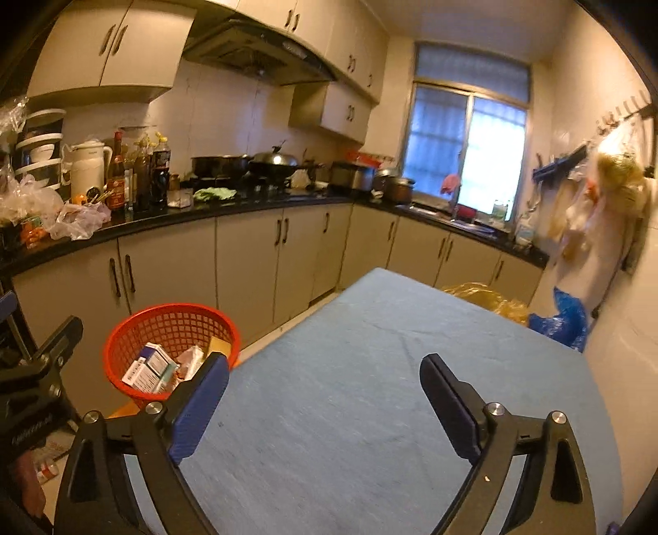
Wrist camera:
<question>depth of the carton located at (150, 366)</question>
<answer>Roughly 26.8 cm.</answer>
<question>How far would I have to move to get from the blue-grey tablecloth located at (370, 412) to the point at (243, 169) in a straight line?</question>
<answer>Roughly 111.9 cm.</answer>
<question>From the camera's point of view, is the blue-grey tablecloth located at (370, 412) more than 12 cm away? (Y/N)</question>
<answer>Y.</answer>
<question>The basket located at (173, 309): more than 60 cm from the lens or not? (Y/N)</question>
<answer>N.</answer>
<question>Tell me the distance between the camera and the yellow bag located at (485, 298).</question>
<answer>Roughly 96.4 cm.</answer>
<question>At what distance from the camera does the point at (111, 319) appear?</question>
<answer>Roughly 59.2 cm.</answer>
